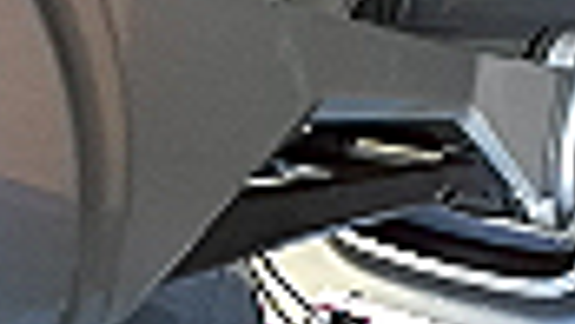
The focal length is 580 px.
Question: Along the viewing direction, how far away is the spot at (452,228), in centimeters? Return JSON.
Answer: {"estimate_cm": 44.6}

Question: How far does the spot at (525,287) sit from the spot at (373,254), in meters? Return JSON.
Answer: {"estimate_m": 0.126}

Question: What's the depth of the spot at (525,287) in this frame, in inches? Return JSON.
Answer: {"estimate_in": 15.4}

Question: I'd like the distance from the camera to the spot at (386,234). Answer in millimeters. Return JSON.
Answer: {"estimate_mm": 465}

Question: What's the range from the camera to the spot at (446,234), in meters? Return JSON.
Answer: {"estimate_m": 0.445}

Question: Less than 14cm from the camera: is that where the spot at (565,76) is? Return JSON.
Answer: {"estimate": false}

